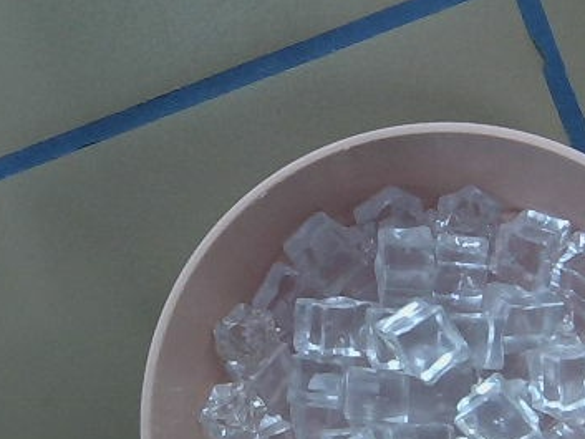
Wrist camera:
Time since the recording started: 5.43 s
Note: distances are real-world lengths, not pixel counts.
Query: How far is pixel (52, 405) from pixel (231, 0)? Round it.
Result: 0.21 meters
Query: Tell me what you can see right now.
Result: I see a pale pink bowl holding clear, ice-like cubes, on a dull greyish surface marked with blue tape.
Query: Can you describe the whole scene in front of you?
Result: A round, pale pink bowl sits at the lower right, partly out of view, with a pile of clear cubes that look like ice inside it. The surface around it is a plain greyish-green or tan colour. Strips of blue tape cross the surface at the top left and top right.
Query: If I drew a straight line from the ice at (428, 421) to pixel (141, 206), how long would it be? Round it.
Result: They're about 0.17 meters apart.
Query: How far away from the viewer does the ice at (428, 421) sit? Round it.
Result: 0.28 meters, roughly.
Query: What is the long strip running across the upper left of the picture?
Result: It is a strip of blue tape on the surface.
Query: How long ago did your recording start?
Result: 5.43 seconds ago.
